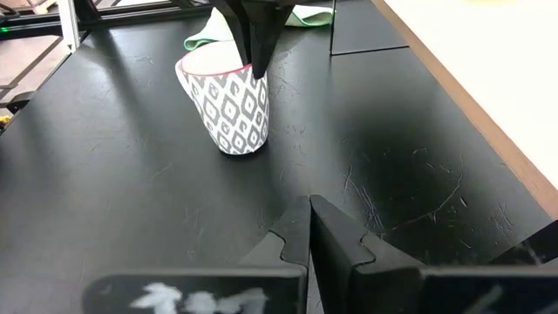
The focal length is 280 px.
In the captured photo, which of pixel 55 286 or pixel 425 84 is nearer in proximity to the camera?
pixel 55 286

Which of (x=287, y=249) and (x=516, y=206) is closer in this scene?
(x=287, y=249)

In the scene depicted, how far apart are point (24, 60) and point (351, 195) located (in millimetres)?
3318

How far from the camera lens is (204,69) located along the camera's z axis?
0.30 m

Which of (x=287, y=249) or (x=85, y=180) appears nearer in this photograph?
(x=287, y=249)

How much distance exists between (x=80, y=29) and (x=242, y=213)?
2.064 ft

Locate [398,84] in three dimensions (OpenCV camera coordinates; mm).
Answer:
(170, -106, 400)

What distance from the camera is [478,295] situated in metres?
0.03

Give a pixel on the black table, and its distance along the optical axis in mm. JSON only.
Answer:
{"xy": [131, 201], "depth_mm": 300}

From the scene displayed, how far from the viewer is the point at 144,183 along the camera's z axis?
0.31m

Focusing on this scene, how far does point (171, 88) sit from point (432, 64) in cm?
37.6

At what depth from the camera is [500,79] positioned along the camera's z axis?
0.506 feet

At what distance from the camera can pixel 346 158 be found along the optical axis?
12.34 inches

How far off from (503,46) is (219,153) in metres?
0.28

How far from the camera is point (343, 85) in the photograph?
40.8cm

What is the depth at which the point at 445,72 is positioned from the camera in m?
0.17

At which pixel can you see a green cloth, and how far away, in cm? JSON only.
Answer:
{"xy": [300, 17], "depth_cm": 53.1}

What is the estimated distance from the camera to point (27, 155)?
362mm

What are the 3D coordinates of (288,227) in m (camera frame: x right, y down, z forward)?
(0.002, 0.019, 0.076)
